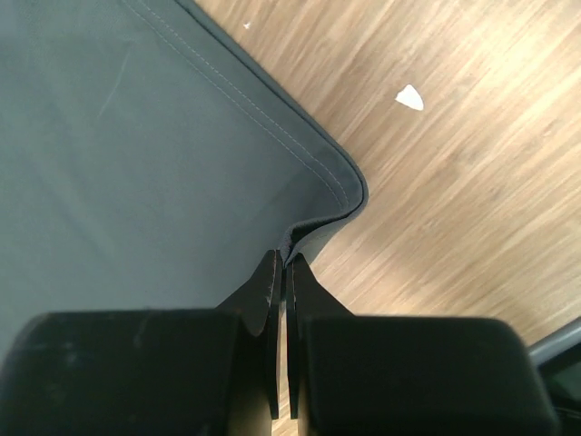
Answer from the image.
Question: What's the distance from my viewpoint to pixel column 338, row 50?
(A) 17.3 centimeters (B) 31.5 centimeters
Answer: A

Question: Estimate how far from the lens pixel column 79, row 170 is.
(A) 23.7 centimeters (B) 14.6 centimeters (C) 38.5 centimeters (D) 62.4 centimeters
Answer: A

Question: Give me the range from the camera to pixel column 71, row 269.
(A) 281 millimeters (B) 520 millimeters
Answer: A

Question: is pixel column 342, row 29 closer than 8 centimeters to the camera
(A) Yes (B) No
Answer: B

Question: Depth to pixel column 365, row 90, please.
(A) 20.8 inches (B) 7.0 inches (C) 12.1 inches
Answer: B

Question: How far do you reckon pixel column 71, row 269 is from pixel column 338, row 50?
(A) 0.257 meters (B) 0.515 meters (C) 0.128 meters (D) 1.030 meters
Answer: A

